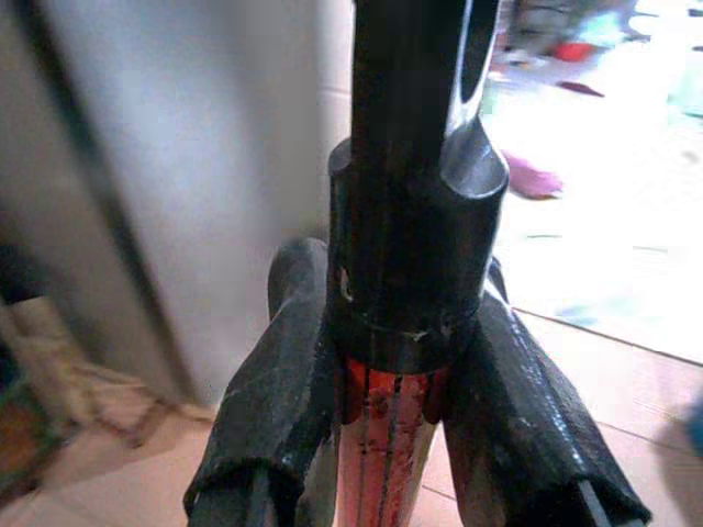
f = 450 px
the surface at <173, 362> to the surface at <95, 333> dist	6.9 in
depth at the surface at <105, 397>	33.9 in
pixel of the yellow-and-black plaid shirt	Yellow-and-black plaid shirt not found
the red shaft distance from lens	3.2 in
